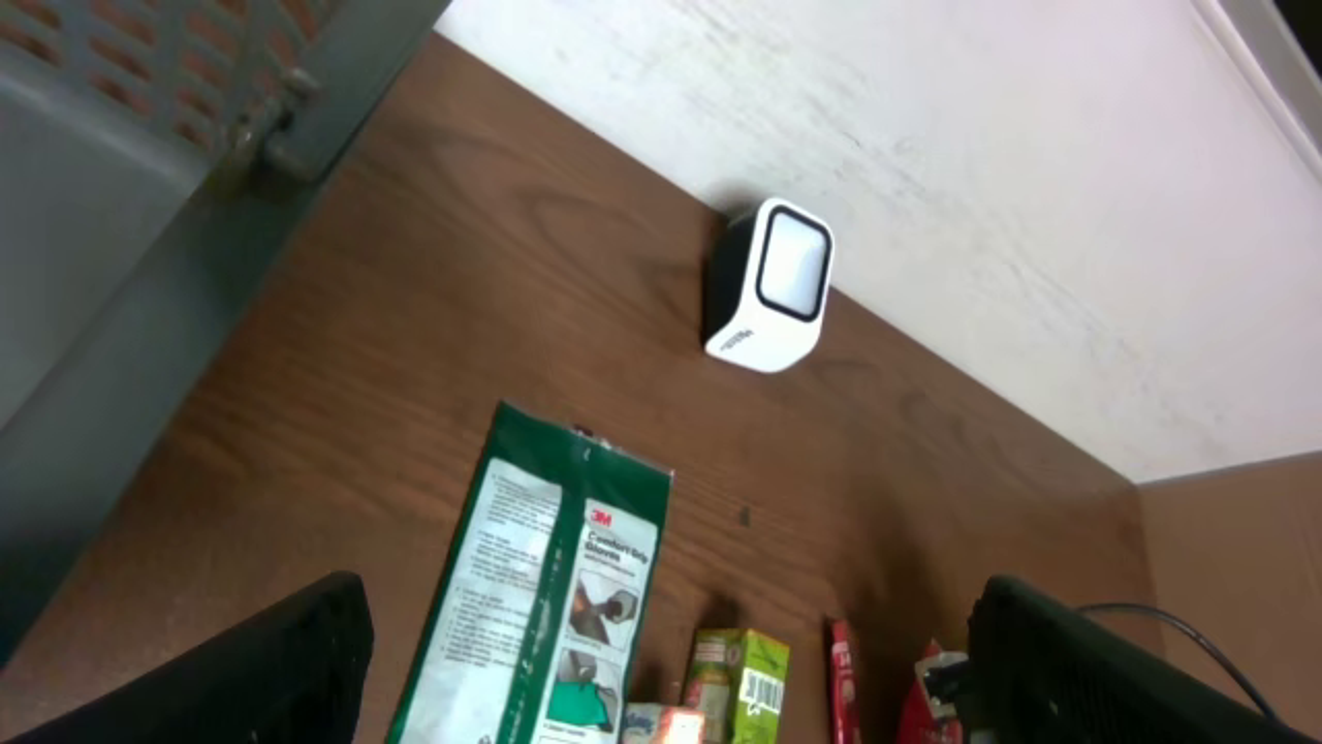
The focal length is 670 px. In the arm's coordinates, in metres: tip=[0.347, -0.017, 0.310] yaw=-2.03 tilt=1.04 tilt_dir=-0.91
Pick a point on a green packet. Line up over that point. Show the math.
Green packet: at (529, 637)
Going straight down, the gripper lands at: (280, 654)
Offset right in the picture ~ 0.125 m
Offset up in the picture ~ 0.013 m
Picture right, in the arm's axes = (cos(yaw), sin(yaw)) = (cos(-2.03), sin(-2.03)) = (-0.443, -0.896)
Picture up, in the arm's axes = (-sin(yaw), cos(yaw)) = (0.896, -0.443)
Move = offset right * picture right + offset up * picture up = 0.125 * (-0.443, -0.896) + 0.013 * (0.896, -0.443) = (-0.044, -0.118) m
Goal = tip + move = (0.347, -0.017) + (-0.044, -0.118) = (0.303, -0.135) m
Length of the move = sqrt((-0.044)**2 + (-0.118)**2) = 0.126 m
Lined up already (within 0.02 m)? 0.126 >= 0.02, so no
